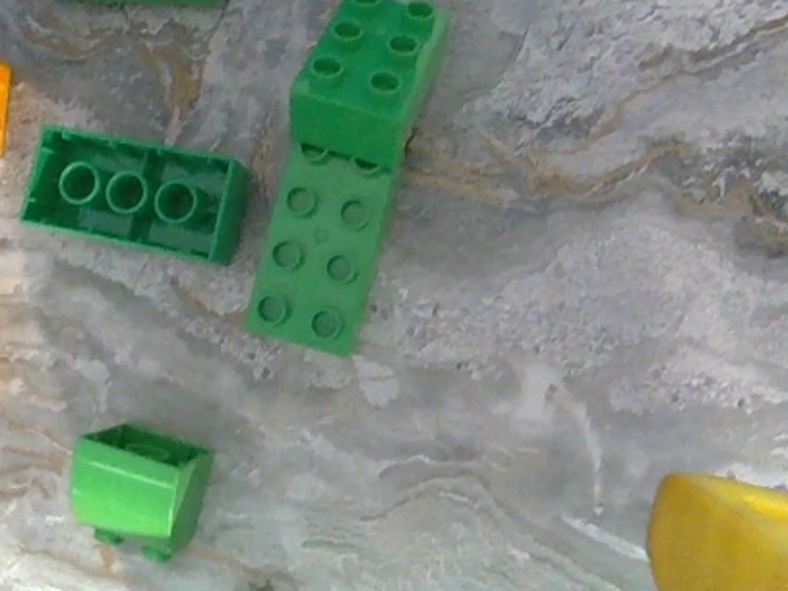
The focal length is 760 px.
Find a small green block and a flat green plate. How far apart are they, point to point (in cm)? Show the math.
Small green block: at (142, 489), depth ≈ 20.7 cm
Flat green plate: at (318, 260), depth ≈ 21.6 cm
Offset across the image ≈ 7.9 cm
Depth offset = 21.6 − 20.7 = 0.9 cm
Distance = √(offset across the image² + depth offset²) = √(7.9² + 0.9²) = 8.0 cm
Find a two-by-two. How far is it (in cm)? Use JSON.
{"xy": [370, 61], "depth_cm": 20.7}
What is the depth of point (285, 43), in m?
0.247
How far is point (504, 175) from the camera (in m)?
0.228
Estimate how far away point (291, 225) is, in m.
0.219
